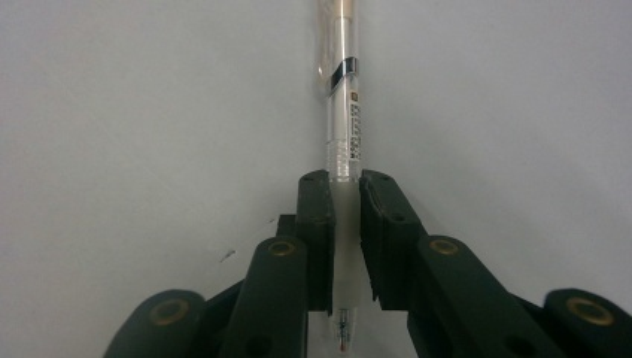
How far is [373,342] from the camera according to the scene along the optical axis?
0.09 meters

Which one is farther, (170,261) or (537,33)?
(537,33)

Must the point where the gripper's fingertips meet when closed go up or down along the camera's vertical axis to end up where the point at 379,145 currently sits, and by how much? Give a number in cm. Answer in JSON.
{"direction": "up", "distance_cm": 1.9}

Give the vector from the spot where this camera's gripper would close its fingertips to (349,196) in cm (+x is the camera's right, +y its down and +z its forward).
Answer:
(0.1, -0.1, -1.7)

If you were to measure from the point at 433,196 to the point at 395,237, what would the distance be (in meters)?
0.05

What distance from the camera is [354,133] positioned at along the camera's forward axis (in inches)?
3.83

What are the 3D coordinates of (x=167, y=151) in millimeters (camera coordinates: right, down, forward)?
(-53, -10, 116)

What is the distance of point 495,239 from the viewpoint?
119 mm

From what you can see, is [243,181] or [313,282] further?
[243,181]

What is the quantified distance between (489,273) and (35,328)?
0.441ft

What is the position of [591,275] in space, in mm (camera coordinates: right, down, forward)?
(103, 36, 120)

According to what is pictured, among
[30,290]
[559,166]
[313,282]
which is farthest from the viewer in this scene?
[559,166]

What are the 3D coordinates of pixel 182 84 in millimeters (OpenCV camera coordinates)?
(-49, -35, 120)

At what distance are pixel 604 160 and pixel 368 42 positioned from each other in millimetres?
104

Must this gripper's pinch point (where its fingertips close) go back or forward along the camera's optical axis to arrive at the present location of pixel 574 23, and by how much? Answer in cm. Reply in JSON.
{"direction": "forward", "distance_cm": 2.4}

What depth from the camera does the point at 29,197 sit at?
4.33 inches

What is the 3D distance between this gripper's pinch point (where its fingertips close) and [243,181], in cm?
3.5

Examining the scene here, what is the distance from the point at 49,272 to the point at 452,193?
14.2cm

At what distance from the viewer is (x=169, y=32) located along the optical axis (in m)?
0.12

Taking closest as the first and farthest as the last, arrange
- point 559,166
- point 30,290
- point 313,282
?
point 313,282 < point 30,290 < point 559,166

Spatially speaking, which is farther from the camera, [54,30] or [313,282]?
[54,30]

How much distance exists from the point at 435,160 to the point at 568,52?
76 millimetres

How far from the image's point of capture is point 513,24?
13.4 cm

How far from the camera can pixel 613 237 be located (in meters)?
0.12

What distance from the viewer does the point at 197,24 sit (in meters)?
0.12

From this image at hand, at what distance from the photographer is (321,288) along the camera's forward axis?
0.08m
